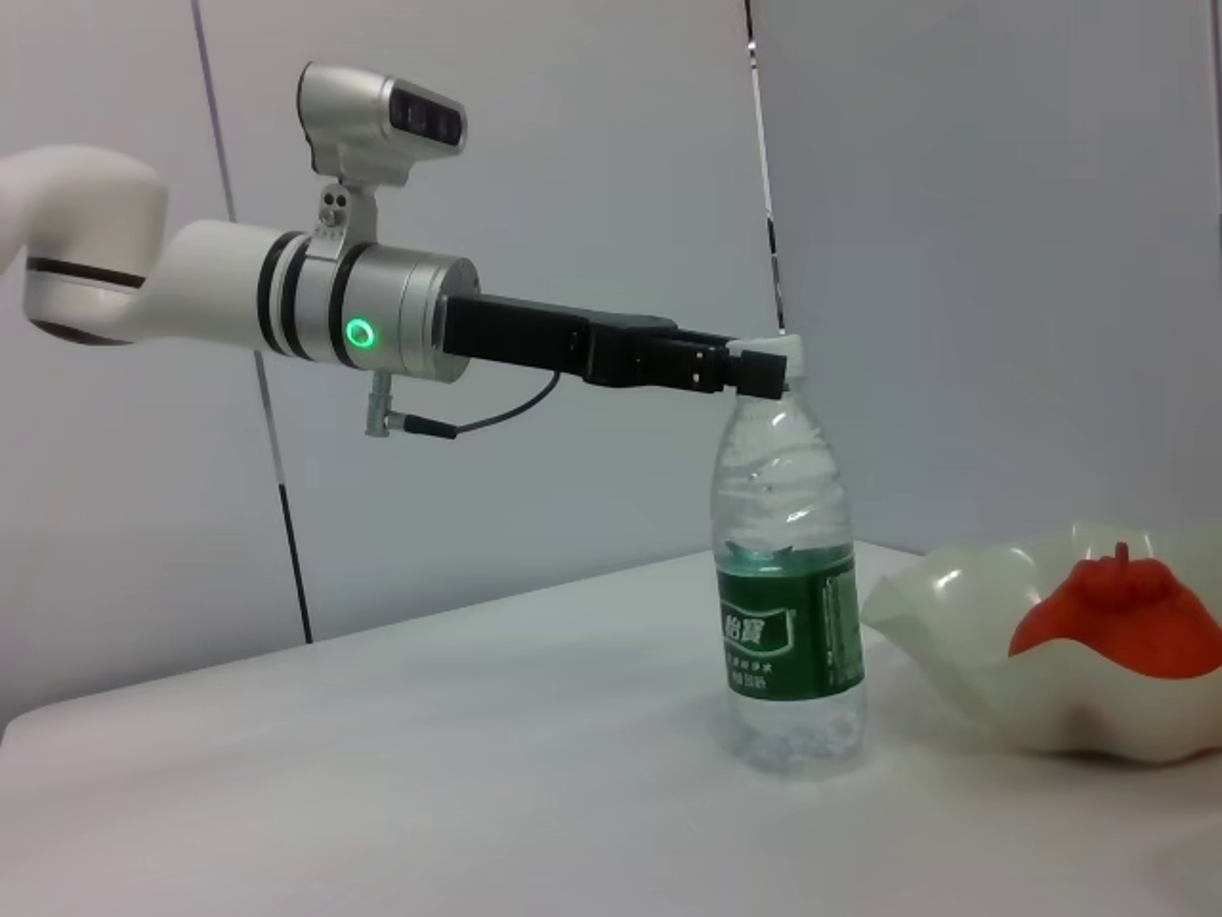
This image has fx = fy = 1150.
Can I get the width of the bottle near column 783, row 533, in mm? It's about 56mm across.
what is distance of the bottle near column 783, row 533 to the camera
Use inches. Somewhere near 18.5in.
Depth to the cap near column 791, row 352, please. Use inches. Roughly 18.7in from the viewpoint.
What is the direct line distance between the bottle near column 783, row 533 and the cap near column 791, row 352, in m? ~0.074m
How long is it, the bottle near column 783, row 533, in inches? Estimated 7.1in.
